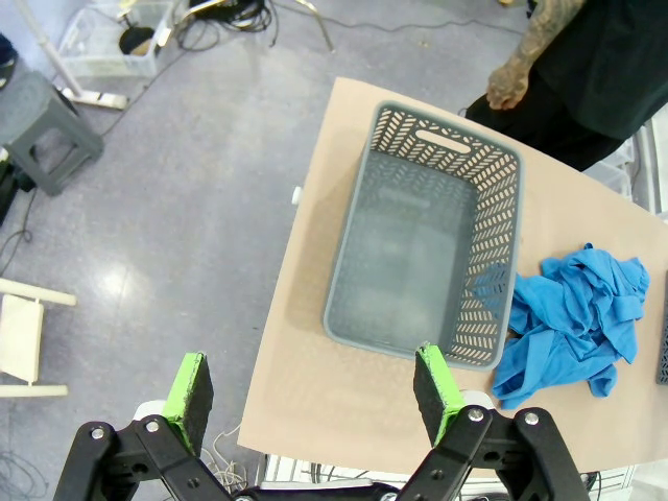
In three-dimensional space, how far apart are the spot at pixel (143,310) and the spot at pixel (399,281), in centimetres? 109.2 cm
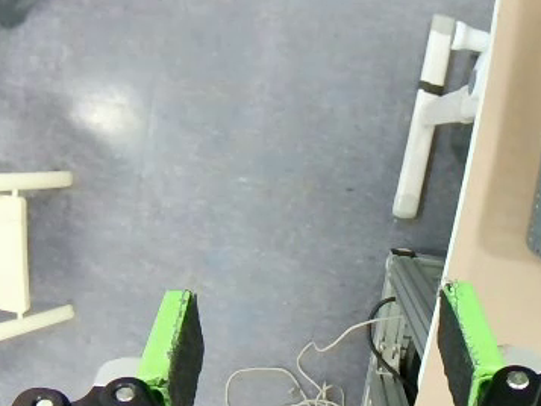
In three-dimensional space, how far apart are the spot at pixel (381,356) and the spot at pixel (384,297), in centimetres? 16.1 cm
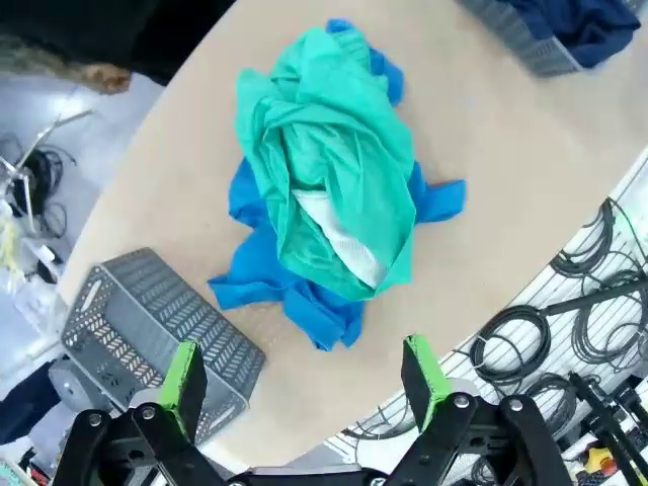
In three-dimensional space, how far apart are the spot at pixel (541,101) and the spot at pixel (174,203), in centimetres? 55.7 cm
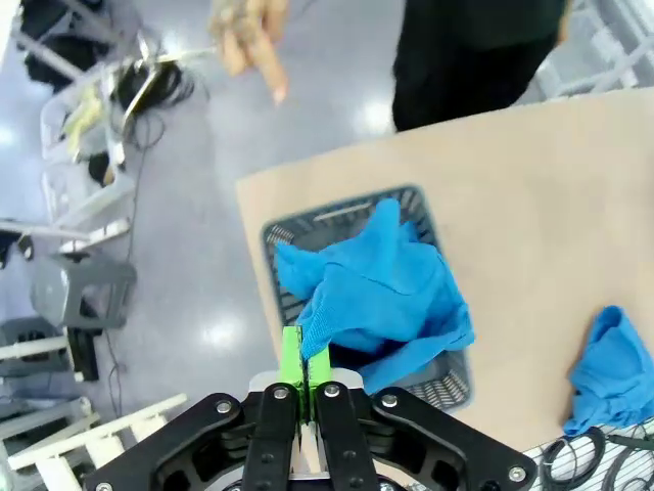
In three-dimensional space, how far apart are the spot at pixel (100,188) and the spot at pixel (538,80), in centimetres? 216.6 cm
